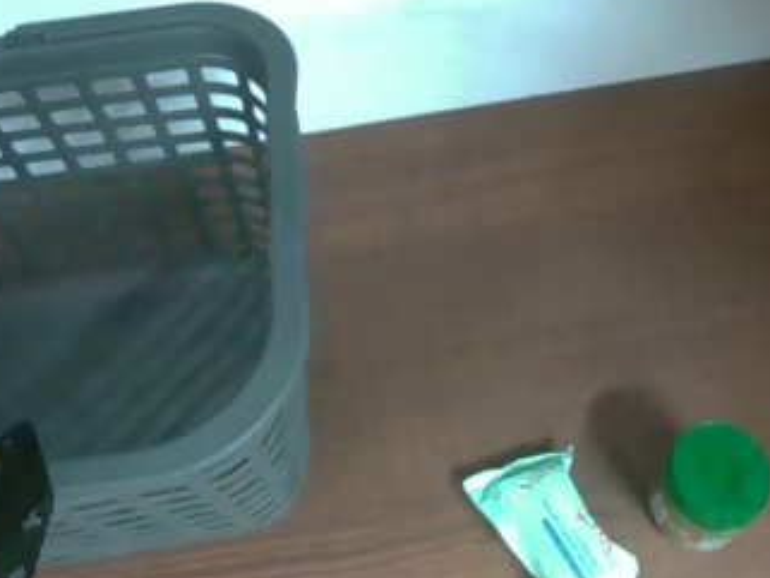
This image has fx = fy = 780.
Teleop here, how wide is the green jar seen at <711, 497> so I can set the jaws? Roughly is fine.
61 mm.
